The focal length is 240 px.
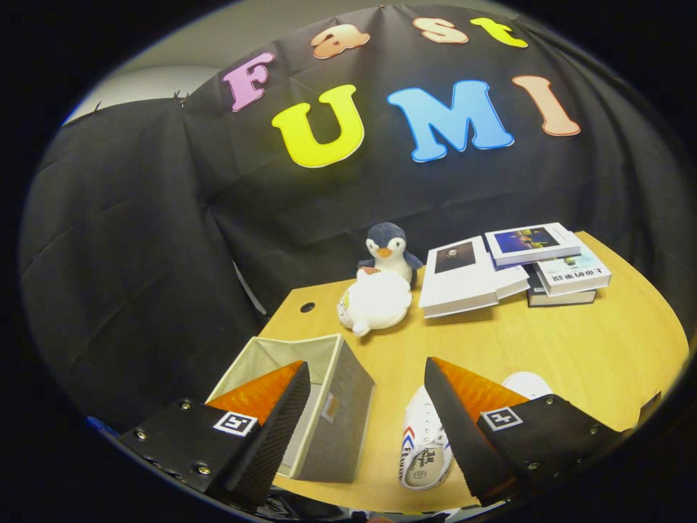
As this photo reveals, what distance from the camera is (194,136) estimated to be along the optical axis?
0.787 m

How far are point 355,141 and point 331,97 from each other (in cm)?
21.9

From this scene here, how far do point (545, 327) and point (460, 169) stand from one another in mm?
574

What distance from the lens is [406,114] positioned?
0.597m

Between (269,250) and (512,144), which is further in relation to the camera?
(269,250)

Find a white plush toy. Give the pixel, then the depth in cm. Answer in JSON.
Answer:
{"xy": [374, 301], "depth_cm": 51.0}

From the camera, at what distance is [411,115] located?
59.4cm

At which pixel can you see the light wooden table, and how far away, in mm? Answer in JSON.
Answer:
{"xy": [547, 341], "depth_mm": 299}

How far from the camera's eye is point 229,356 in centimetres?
93.3

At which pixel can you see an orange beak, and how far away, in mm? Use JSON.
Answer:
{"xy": [383, 252], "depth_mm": 587}

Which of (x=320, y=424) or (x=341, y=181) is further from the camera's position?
(x=341, y=181)

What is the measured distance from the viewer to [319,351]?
1.130 feet

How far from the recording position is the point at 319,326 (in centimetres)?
65.1

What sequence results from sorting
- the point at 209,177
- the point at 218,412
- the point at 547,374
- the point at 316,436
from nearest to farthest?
the point at 218,412 < the point at 316,436 < the point at 547,374 < the point at 209,177

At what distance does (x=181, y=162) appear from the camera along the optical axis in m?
0.785

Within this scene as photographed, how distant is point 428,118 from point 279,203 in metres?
0.636

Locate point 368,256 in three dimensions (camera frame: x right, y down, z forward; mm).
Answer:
(74, -20, 883)

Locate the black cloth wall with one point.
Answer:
[133, 239]

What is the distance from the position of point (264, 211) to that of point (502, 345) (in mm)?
927

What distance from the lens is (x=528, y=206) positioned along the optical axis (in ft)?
1.990

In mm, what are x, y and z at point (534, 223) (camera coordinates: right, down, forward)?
(626, -159, 623)
